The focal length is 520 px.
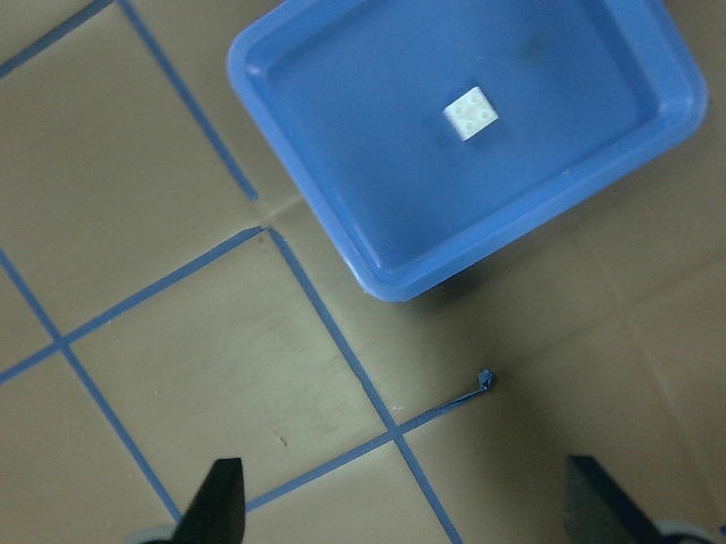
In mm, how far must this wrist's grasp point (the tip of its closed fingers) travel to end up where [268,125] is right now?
329

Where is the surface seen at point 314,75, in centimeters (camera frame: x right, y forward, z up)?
(-4.7, 46.2, 17.3)

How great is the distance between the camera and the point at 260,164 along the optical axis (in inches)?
19.07

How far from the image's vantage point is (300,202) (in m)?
0.486

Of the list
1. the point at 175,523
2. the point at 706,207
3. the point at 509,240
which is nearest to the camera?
the point at 509,240

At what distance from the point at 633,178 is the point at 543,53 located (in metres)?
0.133

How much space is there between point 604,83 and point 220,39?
335mm

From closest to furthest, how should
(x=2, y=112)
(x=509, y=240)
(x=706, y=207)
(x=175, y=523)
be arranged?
1. (x=509, y=240)
2. (x=706, y=207)
3. (x=2, y=112)
4. (x=175, y=523)

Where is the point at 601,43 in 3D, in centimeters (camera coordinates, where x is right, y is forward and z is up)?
(19.3, 43.3, 18.9)

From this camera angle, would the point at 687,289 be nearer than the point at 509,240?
No

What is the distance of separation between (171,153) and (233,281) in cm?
13.2

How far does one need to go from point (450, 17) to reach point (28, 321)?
494mm

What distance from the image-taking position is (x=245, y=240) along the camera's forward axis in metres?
0.494

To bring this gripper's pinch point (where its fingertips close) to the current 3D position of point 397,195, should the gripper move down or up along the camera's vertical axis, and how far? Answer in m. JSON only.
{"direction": "up", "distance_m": 0.127}

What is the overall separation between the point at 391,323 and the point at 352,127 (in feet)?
0.605

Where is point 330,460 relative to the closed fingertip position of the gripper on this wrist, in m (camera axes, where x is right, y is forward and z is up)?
(-0.049, 0.364, -0.131)

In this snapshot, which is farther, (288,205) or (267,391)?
(267,391)

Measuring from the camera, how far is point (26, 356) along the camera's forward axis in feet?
1.733

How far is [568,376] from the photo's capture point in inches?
19.49

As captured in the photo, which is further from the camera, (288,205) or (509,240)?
(288,205)

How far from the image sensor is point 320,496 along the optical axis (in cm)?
53.1

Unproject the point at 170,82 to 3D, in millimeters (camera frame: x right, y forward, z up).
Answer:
(-180, 477, 172)

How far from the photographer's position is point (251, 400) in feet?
1.713

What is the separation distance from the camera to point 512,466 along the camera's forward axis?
1.682 feet

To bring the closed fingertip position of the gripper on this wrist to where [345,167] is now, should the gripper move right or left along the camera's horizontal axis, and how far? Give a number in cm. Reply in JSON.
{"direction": "left", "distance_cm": 3.2}

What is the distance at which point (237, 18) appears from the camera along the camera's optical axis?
467 millimetres

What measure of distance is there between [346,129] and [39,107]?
0.291 m
